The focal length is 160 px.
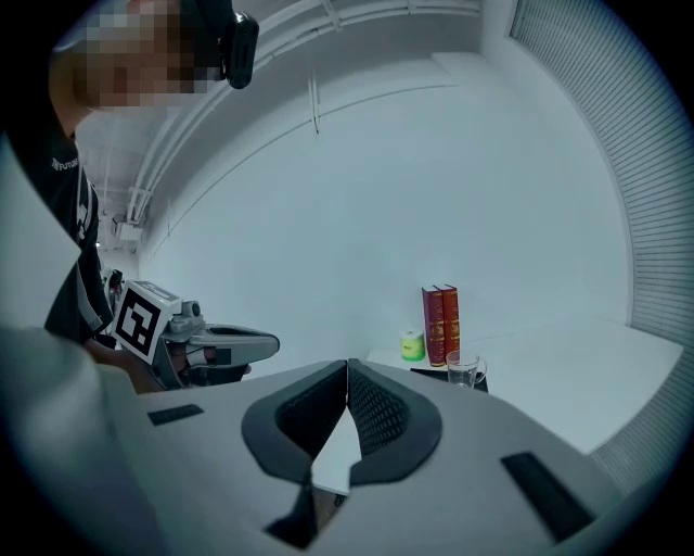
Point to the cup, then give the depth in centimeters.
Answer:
(464, 373), 31.5 centimeters

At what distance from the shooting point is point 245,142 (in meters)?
0.97

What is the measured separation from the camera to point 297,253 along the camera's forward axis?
33.02 inches

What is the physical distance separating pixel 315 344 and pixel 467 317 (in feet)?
2.48

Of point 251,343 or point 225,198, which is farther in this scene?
point 225,198

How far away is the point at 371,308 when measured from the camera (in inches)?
28.76

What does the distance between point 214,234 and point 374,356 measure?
145.8 cm

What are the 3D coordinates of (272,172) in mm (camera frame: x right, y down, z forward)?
(-474, -669, 881)

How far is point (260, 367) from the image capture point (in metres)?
0.98

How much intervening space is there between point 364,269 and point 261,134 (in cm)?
129.0

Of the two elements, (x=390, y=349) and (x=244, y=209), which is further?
(x=244, y=209)

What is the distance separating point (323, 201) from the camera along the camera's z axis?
781 millimetres

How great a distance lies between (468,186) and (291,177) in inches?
36.27

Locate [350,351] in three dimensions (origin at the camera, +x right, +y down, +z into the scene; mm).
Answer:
(17, 366, 769)

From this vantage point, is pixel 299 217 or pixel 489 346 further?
pixel 299 217

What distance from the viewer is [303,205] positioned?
0.82m

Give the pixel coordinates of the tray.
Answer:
(429, 375)

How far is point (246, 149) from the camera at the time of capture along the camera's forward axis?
3.168 feet

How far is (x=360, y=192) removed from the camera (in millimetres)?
722
